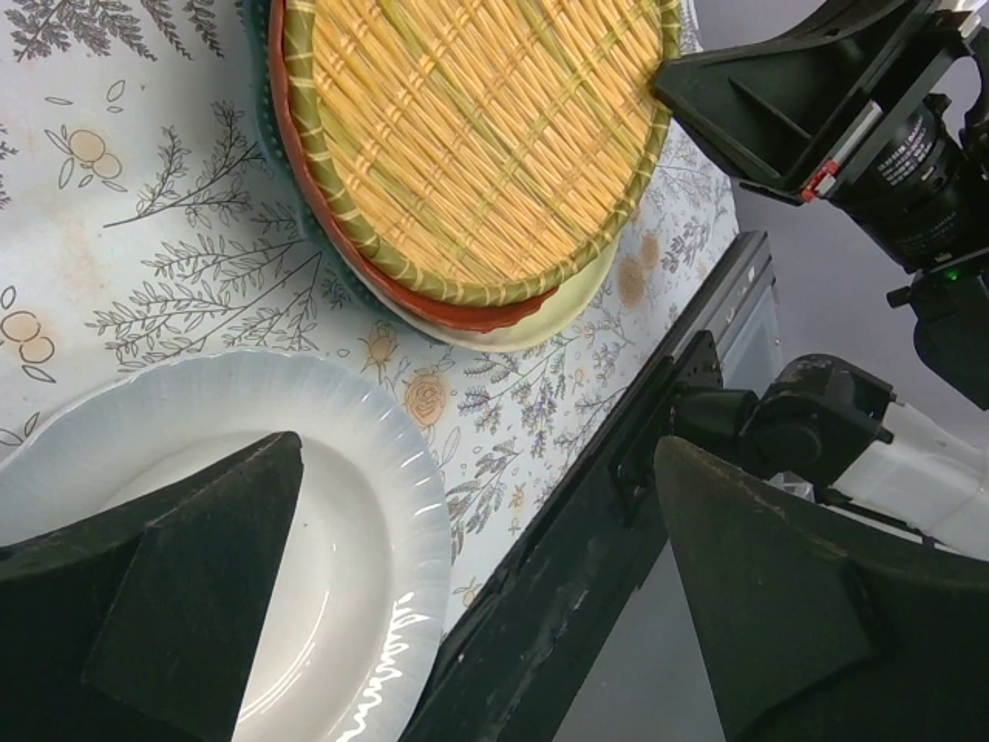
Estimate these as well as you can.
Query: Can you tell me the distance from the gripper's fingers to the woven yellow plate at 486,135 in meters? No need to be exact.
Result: 0.15 m.
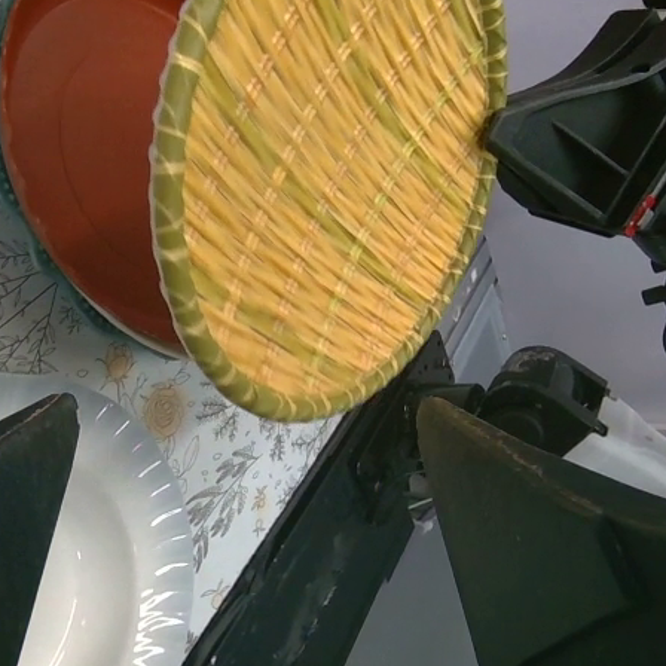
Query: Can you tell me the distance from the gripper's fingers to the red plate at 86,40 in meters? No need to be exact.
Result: 0.18 m.
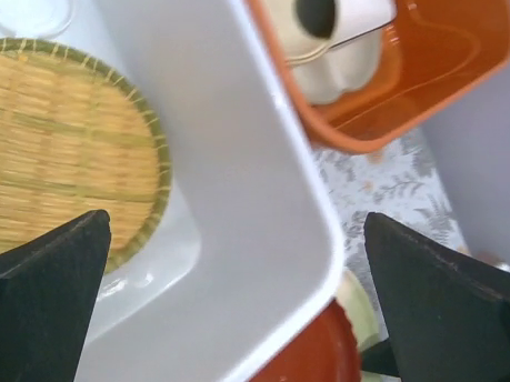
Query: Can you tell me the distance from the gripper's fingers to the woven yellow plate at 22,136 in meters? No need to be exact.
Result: 0.22 m.
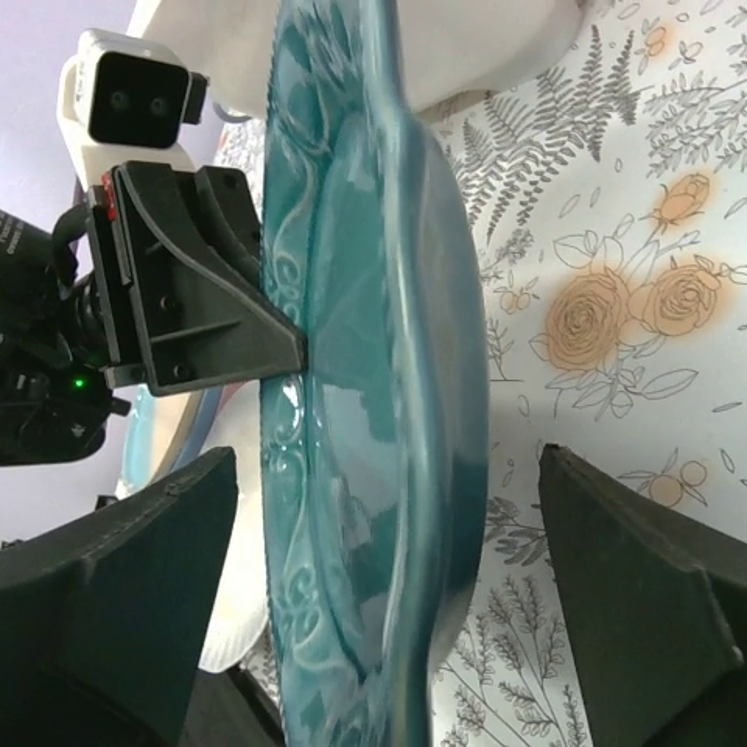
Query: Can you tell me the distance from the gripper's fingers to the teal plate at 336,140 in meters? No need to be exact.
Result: 0.09 m.
